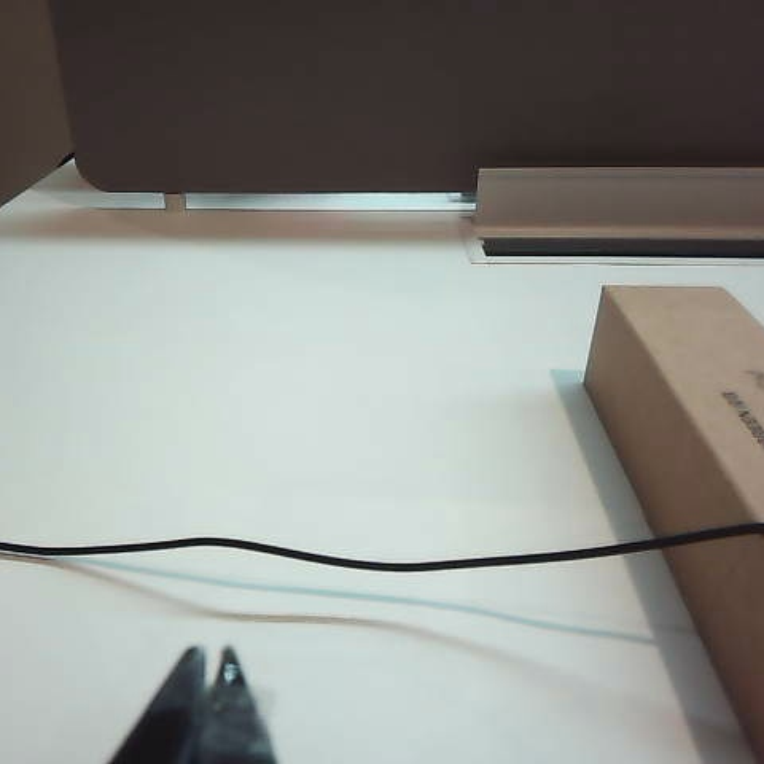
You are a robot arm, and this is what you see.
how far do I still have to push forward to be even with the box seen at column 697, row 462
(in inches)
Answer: About 6.9 in.
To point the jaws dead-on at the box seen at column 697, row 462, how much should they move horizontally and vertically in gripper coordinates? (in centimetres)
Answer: 17.3 cm to the right, then 8.8 cm down.
